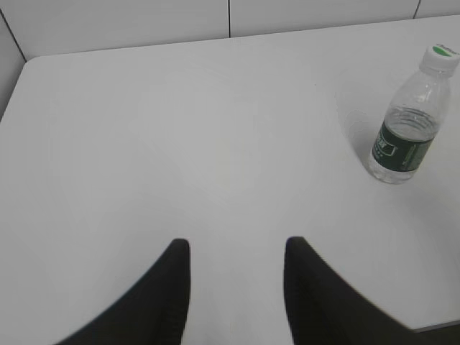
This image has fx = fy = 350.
**Question:** The distance from the gripper fingertips to the cap is what? Reply in plain English.
**Answer:** I'd put it at 31.2 cm.

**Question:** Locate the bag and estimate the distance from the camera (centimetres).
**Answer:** I can't see the bag here.

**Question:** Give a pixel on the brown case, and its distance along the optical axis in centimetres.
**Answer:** This image doesn't seem to have a brown case in it.

